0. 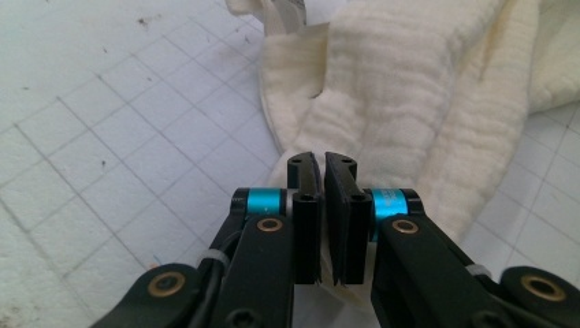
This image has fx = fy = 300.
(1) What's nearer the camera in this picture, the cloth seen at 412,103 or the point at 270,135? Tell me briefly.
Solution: It looks like the cloth seen at 412,103 is nearer.
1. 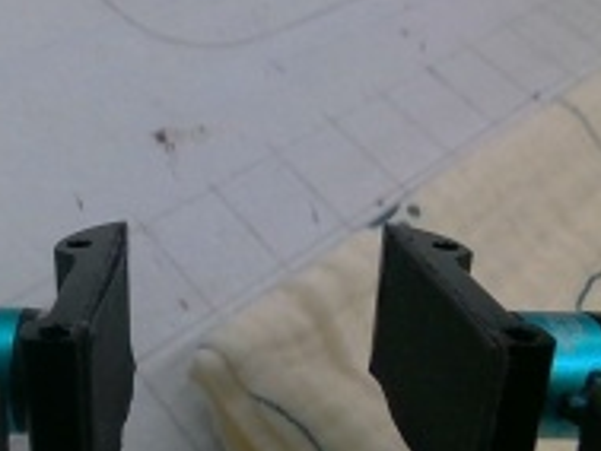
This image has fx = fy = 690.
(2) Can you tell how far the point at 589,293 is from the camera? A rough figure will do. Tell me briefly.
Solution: About 6 in.
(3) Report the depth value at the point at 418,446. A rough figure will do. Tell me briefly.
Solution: It's about 3 in away.
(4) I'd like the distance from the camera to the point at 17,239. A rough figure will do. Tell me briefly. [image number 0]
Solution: The point at 17,239 sits about 4 in away.
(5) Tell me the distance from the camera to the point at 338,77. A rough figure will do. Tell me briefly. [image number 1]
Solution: About 7 in from the camera.
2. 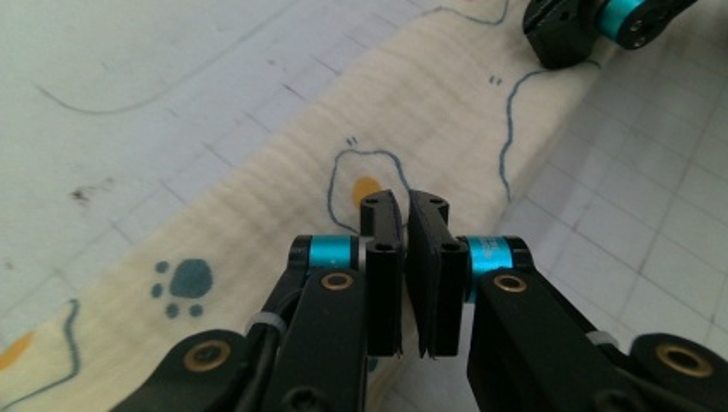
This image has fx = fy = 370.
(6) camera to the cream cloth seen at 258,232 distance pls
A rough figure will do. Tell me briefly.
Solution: Looks like 4 in.
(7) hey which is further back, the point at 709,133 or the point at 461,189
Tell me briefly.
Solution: It would be the point at 709,133.
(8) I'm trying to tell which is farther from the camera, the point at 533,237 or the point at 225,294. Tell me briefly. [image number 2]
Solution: I'd go with the point at 533,237.
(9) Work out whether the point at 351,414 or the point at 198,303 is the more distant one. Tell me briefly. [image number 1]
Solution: The farther one is the point at 198,303.
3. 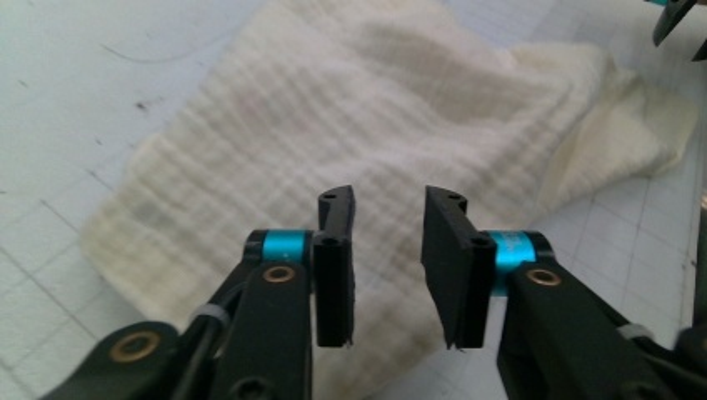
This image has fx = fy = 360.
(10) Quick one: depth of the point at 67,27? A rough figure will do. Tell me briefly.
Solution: It's 8 in away.
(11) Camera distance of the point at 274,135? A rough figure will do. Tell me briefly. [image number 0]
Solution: About 5 in from the camera.
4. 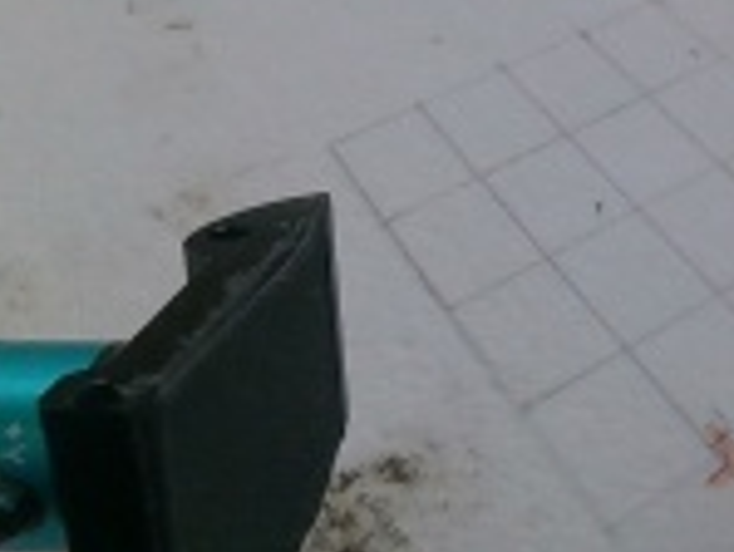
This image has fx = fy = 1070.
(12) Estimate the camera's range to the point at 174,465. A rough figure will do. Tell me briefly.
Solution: Roughly 3 in from the viewpoint.
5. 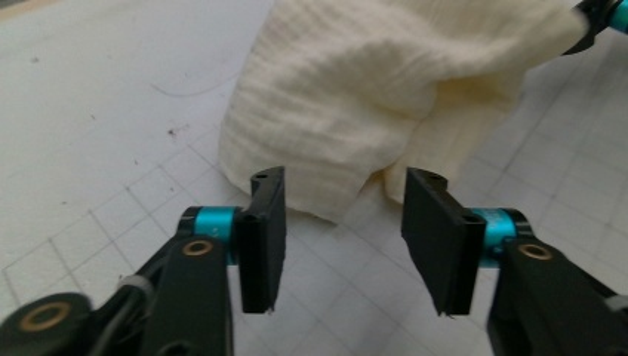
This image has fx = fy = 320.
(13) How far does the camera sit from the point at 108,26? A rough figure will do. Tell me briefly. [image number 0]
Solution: It's roughly 6 in from the lens.
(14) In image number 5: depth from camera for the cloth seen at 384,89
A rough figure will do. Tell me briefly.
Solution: The camera is 5 in from the cloth seen at 384,89.
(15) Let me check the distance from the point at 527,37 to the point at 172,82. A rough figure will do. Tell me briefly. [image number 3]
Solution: That's roughly 9 in.
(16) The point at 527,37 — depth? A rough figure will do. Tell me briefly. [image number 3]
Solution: Somewhere near 10 in.
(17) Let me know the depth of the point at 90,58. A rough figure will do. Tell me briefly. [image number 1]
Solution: The point at 90,58 sits about 7 in away.
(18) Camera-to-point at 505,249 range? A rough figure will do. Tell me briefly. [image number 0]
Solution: The camera is 5 in from the point at 505,249.
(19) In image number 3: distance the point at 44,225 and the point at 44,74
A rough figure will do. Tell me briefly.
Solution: Straight line: 4 in.
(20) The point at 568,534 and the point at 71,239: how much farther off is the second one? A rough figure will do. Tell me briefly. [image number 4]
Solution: It's 2 in deeper.
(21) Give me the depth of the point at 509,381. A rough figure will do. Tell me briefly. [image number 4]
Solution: The camera is 7 in from the point at 509,381.
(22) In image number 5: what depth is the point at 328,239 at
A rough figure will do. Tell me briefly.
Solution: Somewhere near 6 in.
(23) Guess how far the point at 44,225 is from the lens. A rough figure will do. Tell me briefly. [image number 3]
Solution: It's about 5 in away.
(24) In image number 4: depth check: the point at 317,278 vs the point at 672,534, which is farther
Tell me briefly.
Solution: My answer is the point at 672,534.
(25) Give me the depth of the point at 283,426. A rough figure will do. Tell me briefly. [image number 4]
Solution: 4 in.
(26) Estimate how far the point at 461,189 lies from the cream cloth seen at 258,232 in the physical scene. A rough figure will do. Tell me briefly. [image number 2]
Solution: ~2 in
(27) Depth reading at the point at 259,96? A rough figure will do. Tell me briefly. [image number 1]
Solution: Roughly 7 in from the viewpoint.
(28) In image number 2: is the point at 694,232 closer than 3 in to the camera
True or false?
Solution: False
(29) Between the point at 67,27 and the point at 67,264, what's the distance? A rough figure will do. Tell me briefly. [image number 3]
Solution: That's roughly 6 in.
